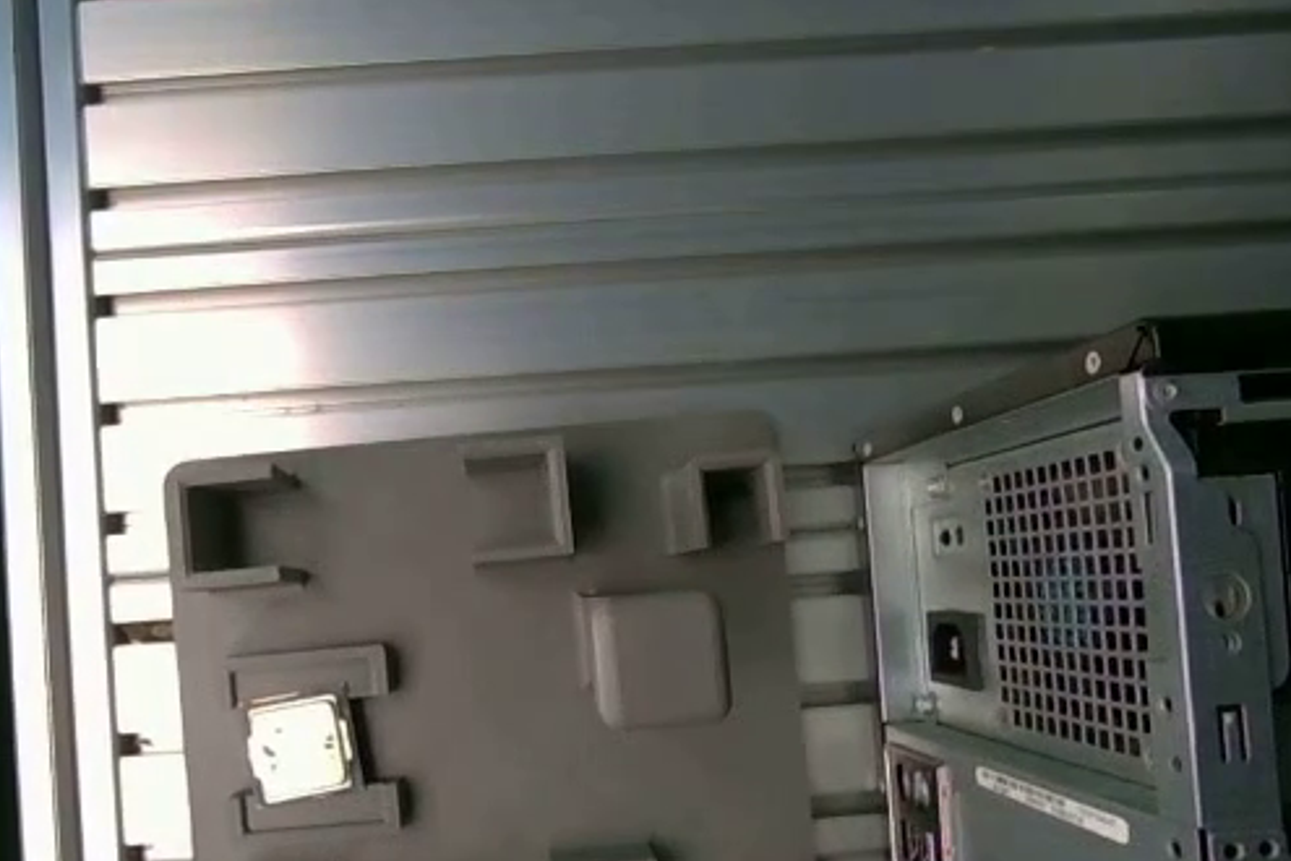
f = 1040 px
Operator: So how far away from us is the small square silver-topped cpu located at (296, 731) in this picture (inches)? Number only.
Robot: 13.7
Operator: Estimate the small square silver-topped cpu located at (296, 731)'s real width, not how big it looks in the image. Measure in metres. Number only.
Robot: 0.034
